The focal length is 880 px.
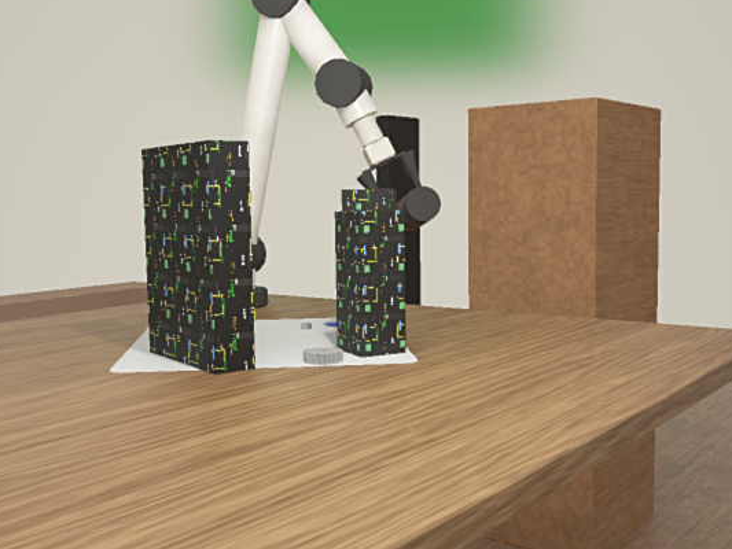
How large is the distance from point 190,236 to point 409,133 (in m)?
1.802

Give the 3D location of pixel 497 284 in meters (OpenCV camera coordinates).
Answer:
(0.344, 0.027, 2.320)

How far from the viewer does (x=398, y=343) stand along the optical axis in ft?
3.826

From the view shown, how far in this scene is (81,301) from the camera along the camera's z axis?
2.392m

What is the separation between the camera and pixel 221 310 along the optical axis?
104.4 cm

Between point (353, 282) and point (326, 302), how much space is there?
23.72 inches

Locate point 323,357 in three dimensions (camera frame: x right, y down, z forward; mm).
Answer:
(-53, 104, 1099)

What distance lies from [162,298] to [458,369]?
1.303 ft

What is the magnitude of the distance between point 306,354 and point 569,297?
1.240 meters

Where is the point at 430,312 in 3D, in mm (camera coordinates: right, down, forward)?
(115, 68, 1581)

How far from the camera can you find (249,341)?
1.070 meters

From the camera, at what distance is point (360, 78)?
61.51 inches

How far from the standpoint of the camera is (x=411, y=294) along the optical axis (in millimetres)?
2840

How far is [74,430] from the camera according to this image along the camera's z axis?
803mm

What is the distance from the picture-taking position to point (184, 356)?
1110mm

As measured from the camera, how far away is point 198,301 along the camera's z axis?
1068mm

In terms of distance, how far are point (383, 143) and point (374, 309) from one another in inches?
21.11
